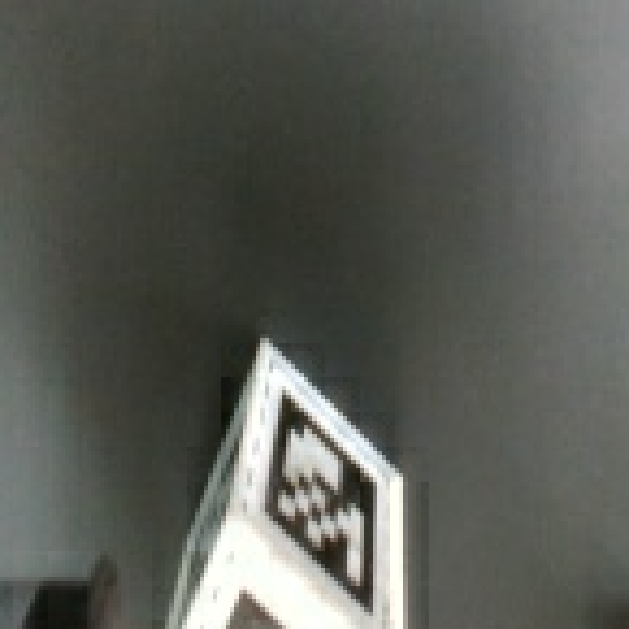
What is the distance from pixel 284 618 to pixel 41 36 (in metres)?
0.065

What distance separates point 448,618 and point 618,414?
0.040m

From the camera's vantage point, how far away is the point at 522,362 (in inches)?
4.73

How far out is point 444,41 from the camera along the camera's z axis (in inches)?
4.22

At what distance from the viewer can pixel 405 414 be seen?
12.5 centimetres

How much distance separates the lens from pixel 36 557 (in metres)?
0.141

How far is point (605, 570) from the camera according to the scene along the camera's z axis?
0.130 metres

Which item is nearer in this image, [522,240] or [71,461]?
[522,240]

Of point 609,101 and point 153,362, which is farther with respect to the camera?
point 153,362

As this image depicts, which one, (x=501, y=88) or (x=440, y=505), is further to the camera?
(x=440, y=505)

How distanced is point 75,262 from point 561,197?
84 millimetres

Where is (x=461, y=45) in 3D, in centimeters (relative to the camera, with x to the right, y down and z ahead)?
(2.4, -2.4, 10.7)

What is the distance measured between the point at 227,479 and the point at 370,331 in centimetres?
2.9

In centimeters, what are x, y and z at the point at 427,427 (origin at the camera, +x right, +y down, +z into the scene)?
(2.1, 1.2, 12.6)

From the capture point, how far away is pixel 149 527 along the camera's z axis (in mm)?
137

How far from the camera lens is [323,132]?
0.372 feet

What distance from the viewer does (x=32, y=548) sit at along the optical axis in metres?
0.141

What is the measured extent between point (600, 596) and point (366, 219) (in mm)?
64

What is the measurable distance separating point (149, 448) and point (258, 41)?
5.0 centimetres

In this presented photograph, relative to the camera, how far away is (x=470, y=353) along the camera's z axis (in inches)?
4.76

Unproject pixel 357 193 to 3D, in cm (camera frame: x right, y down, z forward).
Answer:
(0.7, -1.2, 11.5)
